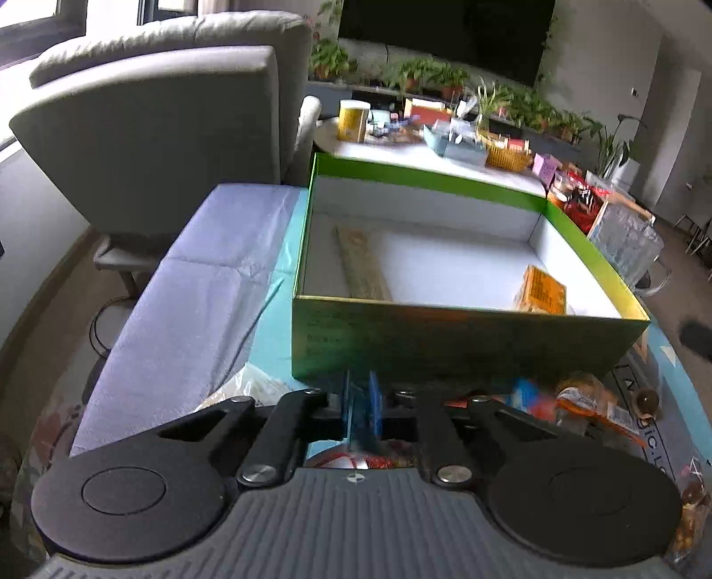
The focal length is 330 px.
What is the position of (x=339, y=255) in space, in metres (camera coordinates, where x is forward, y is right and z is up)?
(0.301, -0.015, 0.039)

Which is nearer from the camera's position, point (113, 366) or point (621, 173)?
point (113, 366)

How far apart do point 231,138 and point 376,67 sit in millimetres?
2172

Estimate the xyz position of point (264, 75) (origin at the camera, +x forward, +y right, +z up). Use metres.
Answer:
(0.365, -0.123, 0.301)

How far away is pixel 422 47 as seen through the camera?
1914mm

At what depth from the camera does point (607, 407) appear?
144 mm

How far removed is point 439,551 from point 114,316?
1.059 m

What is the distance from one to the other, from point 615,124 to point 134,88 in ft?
12.122

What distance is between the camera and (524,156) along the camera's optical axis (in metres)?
0.915

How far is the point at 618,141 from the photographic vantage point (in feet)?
7.237

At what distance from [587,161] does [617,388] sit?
3.233m

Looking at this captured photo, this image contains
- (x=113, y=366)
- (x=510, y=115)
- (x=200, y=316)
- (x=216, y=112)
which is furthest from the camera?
(x=510, y=115)

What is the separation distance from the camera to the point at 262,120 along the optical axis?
444 millimetres

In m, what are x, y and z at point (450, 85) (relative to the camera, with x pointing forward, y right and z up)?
(2.032, 0.703, 1.572)

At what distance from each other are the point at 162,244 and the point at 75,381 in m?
0.447

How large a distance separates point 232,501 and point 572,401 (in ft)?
0.558

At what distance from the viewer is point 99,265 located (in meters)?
0.728

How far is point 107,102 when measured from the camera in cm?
34.2

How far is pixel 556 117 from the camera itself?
6.738 feet

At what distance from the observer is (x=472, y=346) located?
18.9cm

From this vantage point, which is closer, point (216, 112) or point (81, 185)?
point (216, 112)

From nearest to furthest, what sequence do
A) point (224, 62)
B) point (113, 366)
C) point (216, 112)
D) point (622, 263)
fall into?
point (113, 366) → point (622, 263) → point (224, 62) → point (216, 112)

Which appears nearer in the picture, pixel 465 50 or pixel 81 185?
pixel 81 185
